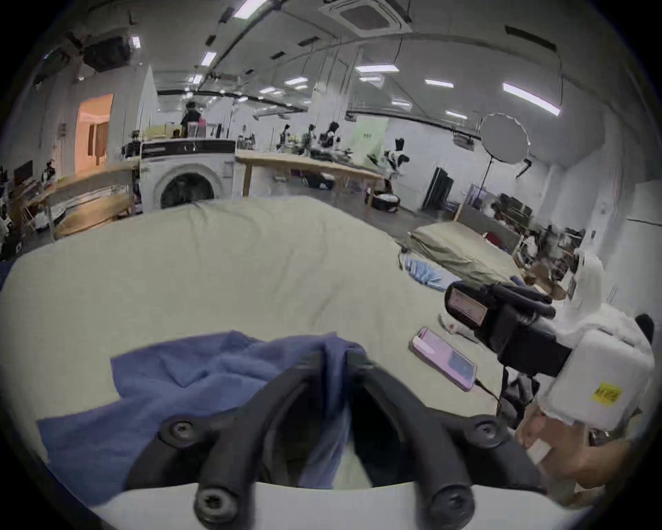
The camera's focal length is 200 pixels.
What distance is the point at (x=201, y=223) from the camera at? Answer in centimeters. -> 53.1 cm
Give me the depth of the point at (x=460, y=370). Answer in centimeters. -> 29.6 cm
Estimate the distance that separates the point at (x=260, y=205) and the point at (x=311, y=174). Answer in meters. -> 3.643 m
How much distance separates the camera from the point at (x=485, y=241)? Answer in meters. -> 2.213 m
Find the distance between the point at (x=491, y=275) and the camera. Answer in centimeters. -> 117.8 cm
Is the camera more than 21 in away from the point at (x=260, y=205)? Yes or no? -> yes
